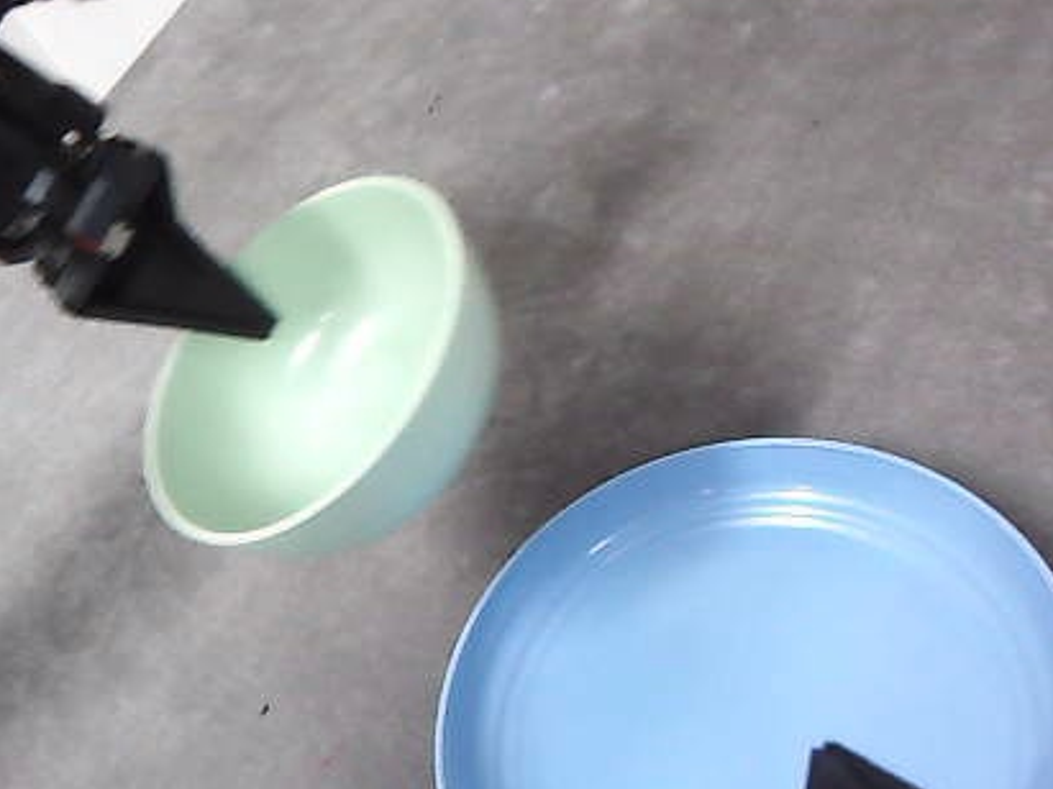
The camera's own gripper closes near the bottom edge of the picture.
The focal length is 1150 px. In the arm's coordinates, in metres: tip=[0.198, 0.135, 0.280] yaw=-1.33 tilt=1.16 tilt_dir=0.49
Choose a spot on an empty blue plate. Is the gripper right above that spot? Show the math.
Empty blue plate: at (772, 731)
Spot straight below the gripper: below the picture
Error right in the picture ≈ 0.005 m
Error up in the picture ≈ 0.132 m
Picture right, in the arm's axes = (cos(yaw), sin(yaw)) = (cos(-1.33), sin(-1.33)) = (0.238, -0.971)
Picture up, in the arm's axes = (-sin(yaw), cos(yaw)) = (0.971, 0.238)
Move = error right × picture right + error up × picture up = 0.005 × (0.238, -0.971) + 0.132 × (0.971, 0.238) = (0.129, 0.027) m
Goal = tip + move = (0.198, 0.135) + (0.129, 0.027) = (0.327, 0.162) m
Distance to move = √(0.129² + 0.027²) = 0.132 m
Lined up (within 0.02 m)? 0.132 ≥ 0.02, so no
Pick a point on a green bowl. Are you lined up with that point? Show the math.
Green bowl: at (324, 382)
Spot straight below the gripper: below the picture
Error right in the picture ≈ -0.112 m
Error up in the picture ≈ 0.269 m
Picture right, in the arm's axes = (cos(yaw), sin(yaw)) = (cos(-1.33), sin(-1.33)) = (0.238, -0.971)
Picture up, in the arm's axes = (-sin(yaw), cos(yaw)) = (0.971, 0.238)
Move = error right × picture right + error up × picture up = -0.112 × (0.238, -0.971) + 0.269 × (0.971, 0.238) = (0.235, 0.173) m
Goal = tip + move = (0.198, 0.135) + (0.235, 0.173) = (0.433, 0.308) m
Distance to move = √(0.235² + 0.173²) = 0.292 m
Lined up (within 0.02 m)? 0.292 ≥ 0.02, so no
